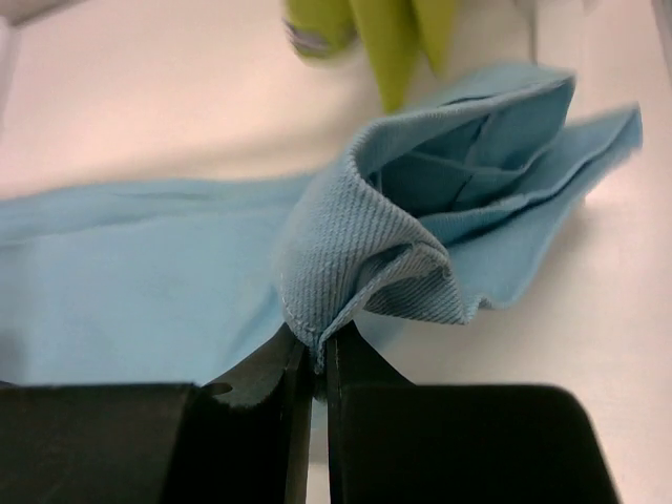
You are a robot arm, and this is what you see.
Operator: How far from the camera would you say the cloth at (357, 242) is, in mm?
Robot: 104 millimetres
